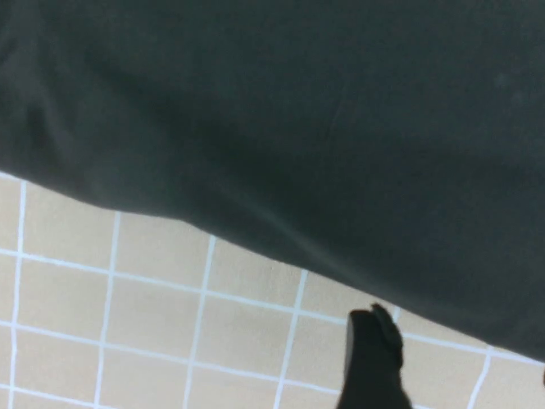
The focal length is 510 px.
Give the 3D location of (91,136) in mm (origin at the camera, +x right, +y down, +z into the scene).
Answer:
(-85, -32, 245)

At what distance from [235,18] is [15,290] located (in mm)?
179

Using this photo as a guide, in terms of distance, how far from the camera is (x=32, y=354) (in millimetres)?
280

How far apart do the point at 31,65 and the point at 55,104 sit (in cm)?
2.0

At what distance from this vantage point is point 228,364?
26.9 centimetres

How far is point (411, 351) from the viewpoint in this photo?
25.7 centimetres

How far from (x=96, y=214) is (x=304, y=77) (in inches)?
4.78

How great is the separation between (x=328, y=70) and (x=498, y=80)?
0.237 ft

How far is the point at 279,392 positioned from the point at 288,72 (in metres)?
0.16

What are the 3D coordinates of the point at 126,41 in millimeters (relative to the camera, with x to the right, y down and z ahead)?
(-65, -73, 233)

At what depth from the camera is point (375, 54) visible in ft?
0.73

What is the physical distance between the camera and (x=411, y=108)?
227mm

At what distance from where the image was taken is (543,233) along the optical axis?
233 mm

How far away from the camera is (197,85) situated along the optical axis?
0.769 ft

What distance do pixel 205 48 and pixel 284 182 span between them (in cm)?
6.9

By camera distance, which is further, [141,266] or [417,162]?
[141,266]

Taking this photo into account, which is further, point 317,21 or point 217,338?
point 217,338

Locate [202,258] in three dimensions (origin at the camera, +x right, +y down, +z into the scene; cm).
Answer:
(-3.5, 2.7, 25.6)

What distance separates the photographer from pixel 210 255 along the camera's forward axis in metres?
0.26

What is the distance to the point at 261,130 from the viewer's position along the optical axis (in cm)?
23.6
